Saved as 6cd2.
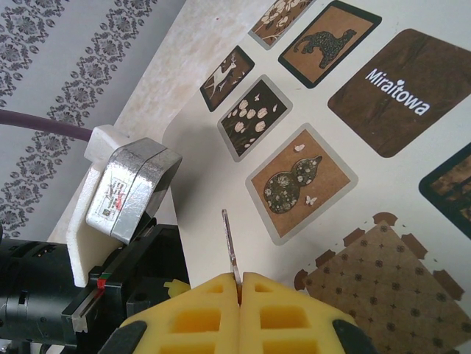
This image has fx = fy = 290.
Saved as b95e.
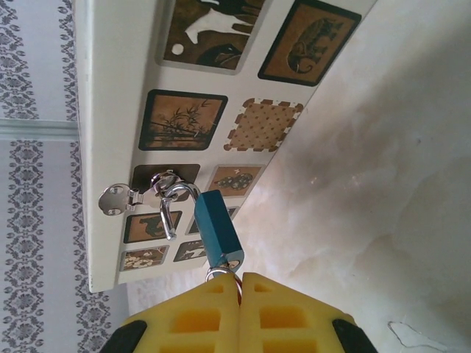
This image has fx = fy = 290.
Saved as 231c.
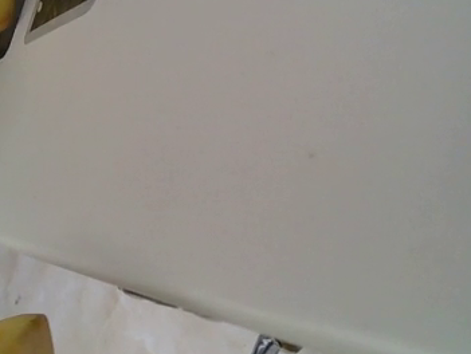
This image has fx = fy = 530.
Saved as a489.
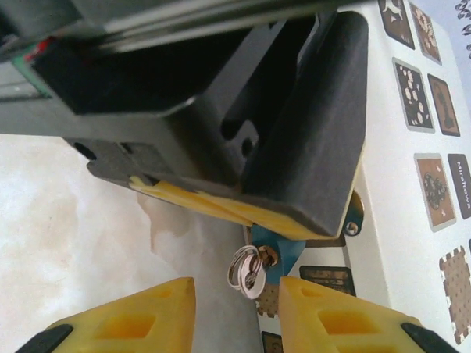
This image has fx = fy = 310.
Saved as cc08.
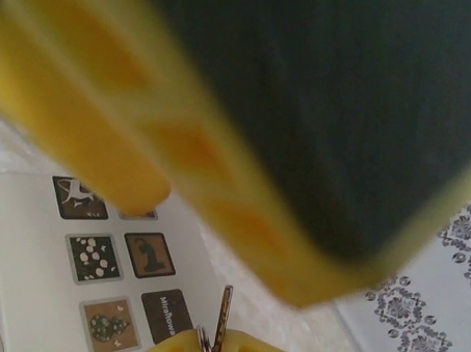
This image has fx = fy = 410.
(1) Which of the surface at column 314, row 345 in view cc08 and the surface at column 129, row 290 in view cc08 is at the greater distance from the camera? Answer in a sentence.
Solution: When the surface at column 314, row 345 in view cc08 and the surface at column 129, row 290 in view cc08 are compared by camera distance, the farther is the surface at column 314, row 345 in view cc08.
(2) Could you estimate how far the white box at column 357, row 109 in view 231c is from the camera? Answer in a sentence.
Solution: Measured from the camera, the white box at column 357, row 109 in view 231c is 0.044 m away.
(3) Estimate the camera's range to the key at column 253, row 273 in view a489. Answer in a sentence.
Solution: The z-distance from the camera to the key at column 253, row 273 in view a489 is 0.098 m.
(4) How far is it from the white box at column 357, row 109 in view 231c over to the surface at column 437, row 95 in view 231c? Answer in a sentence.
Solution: The straight-line distance between the white box at column 357, row 109 in view 231c and the surface at column 437, row 95 in view 231c is 0.007 m.
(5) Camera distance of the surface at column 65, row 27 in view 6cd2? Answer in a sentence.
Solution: The picture puts the surface at column 65, row 27 in view 6cd2 at a depth of 0.571 m.
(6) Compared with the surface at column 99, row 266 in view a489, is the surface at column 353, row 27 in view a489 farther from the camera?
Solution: No
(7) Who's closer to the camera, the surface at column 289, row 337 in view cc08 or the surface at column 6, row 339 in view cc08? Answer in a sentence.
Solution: Between the surface at column 289, row 337 in view cc08 and the surface at column 6, row 339 in view cc08, the one more in the foreground is the surface at column 6, row 339 in view cc08.
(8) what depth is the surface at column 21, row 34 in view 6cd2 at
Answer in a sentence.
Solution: The depth at the surface at column 21, row 34 in view 6cd2 is 0.536 m.
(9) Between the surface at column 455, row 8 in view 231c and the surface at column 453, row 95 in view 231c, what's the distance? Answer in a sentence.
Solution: Measured in 3D, the distance from the surface at column 455, row 8 in view 231c to the surface at column 453, row 95 in view 231c is 0.007 m.
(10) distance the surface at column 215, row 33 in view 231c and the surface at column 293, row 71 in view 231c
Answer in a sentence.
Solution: The real-world distance between the surface at column 215, row 33 in view 231c and the surface at column 293, row 71 in view 231c is approximately 0.016 m.
